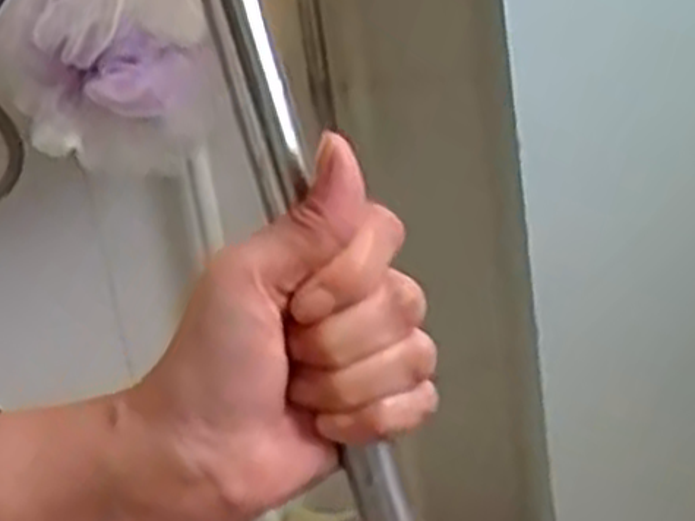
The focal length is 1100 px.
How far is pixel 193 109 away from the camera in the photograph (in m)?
0.873

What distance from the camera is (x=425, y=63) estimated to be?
1.037m

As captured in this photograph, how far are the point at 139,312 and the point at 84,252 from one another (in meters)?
0.074

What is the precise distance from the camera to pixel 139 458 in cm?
34.5

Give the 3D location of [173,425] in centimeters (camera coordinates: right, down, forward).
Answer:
(-5.3, 5.0, 34.0)

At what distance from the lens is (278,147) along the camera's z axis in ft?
1.129

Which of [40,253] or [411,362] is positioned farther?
[40,253]

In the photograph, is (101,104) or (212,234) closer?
(101,104)

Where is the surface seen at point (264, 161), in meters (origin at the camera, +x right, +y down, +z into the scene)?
(-0.026, -0.031, 0.347)

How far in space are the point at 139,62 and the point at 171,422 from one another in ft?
1.721

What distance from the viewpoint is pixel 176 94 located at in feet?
2.767

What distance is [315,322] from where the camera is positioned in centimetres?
34.0

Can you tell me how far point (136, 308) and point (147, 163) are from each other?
0.689 ft

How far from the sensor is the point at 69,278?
3.336 ft

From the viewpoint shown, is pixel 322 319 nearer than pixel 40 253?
Yes

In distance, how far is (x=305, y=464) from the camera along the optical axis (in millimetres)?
355

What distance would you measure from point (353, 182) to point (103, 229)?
717 millimetres

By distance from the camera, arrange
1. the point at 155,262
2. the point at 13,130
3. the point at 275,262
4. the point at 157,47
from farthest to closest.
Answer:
the point at 155,262, the point at 13,130, the point at 157,47, the point at 275,262

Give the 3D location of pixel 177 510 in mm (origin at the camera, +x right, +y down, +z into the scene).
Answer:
(-52, 77, 348)

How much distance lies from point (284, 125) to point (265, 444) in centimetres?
10.0

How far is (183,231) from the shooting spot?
39.85 inches

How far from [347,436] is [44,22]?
533 mm

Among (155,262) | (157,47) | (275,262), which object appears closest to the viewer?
(275,262)
